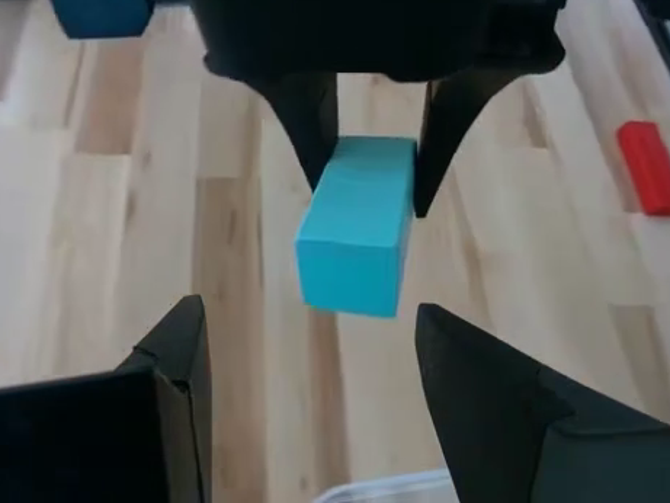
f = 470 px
The small teal block at 350,243 is roughly 3.3 cm across.
For the small red block at 664,199 versus the small teal block at 350,243, closer to the camera is the small teal block.
